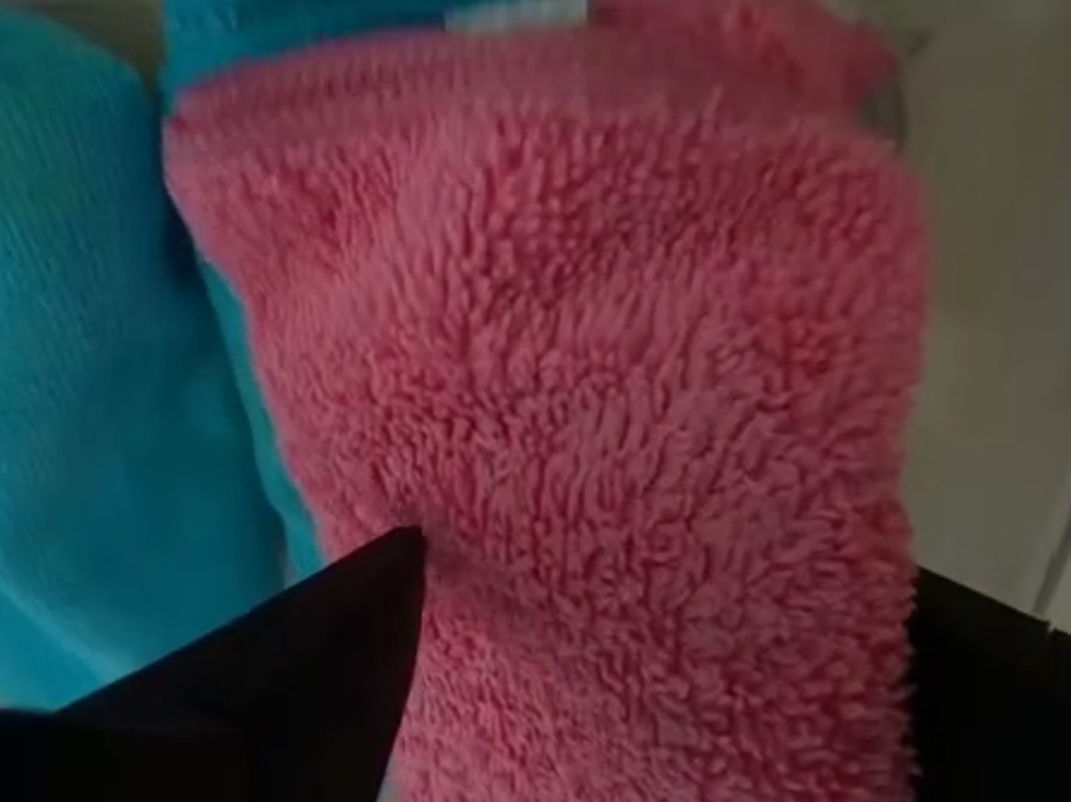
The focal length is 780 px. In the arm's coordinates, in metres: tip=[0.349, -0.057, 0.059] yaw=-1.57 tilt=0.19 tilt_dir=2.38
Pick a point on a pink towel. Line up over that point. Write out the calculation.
Pink towel: pixel (559, 235)
Where the gripper would land: (633, 573)
Gap right in the image ≈ -0.009 m
Gap up in the image ≈ 0.048 m
Image right, in the arm's axes = (cos(yaw), sin(yaw)) = (cos(-1.57), sin(-1.57)) = (0.001, -1.000)
Image up, in the arm's axes = (-sin(yaw), cos(yaw)) = (1.000, 0.001)
Move = gap right · image right + gap up · image up = -0.009 · (0.001, -1.000) + 0.048 · (1.000, 0.001) = (0.048, 0.009) m
Target = tip + move = (0.349, -0.057) + (0.048, 0.009) = (0.397, -0.048) m
Length of the move = √(0.048² + 0.009²) = 0.049 m
Already lined up (within 0.02 m)? 0.049 ≥ 0.02, so no
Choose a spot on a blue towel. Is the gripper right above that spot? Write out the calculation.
Blue towel: pixel (10, 369)
Where the gripper would land: (633, 573)
Gap right in the image ≈ -0.104 m
Gap up in the image ≈ 0.019 m
Image right, in the arm's axes = (cos(yaw), sin(yaw)) = (cos(-1.57), sin(-1.57)) = (0.001, -1.000)
Image up, in the arm's axes = (-sin(yaw), cos(yaw)) = (1.000, 0.001)
Move = gap right · image right + gap up · image up = -0.104 · (0.001, -1.000) + 0.019 · (1.000, 0.001) = (0.019, 0.104) m
Target = tip + move = (0.349, -0.057) + (0.019, 0.104) = (0.368, 0.047) m
Length of the move = √(0.019² + 0.104²) = 0.106 m
Lined up (within 0.02 m)? 0.106 ≥ 0.02, so no
